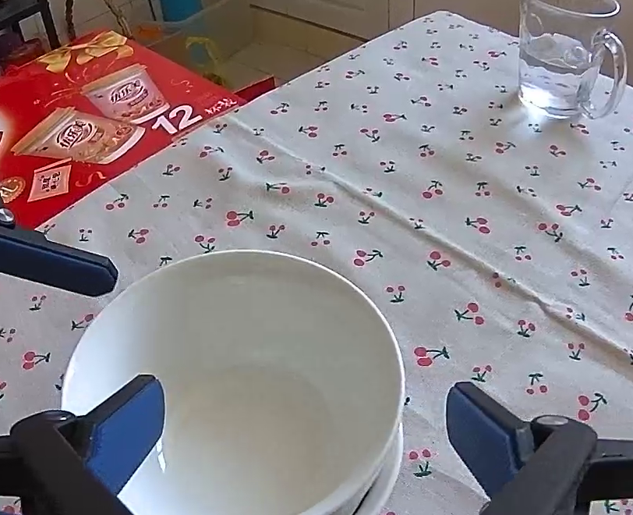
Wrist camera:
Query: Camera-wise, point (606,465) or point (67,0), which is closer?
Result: point (606,465)
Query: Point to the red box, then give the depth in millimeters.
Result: (47,126), 523 millimeters
